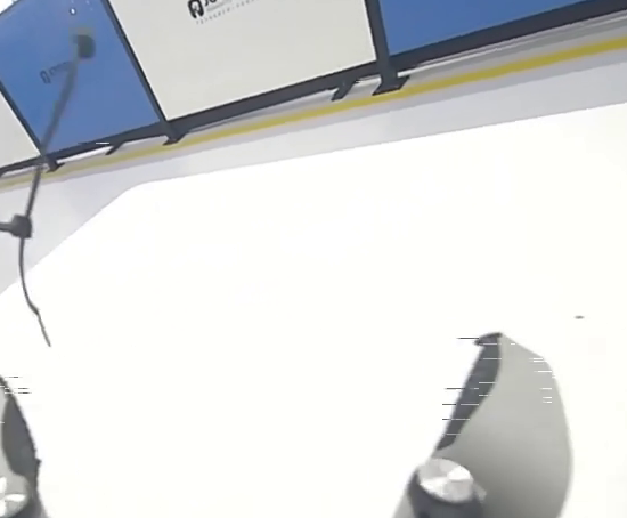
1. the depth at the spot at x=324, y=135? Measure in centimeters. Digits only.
241.2
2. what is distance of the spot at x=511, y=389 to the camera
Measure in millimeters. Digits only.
90
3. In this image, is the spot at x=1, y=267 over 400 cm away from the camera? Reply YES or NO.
NO
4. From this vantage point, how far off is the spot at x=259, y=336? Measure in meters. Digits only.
0.332
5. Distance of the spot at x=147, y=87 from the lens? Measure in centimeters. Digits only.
313.3
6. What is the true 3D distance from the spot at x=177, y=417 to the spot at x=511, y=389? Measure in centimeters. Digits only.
24.6
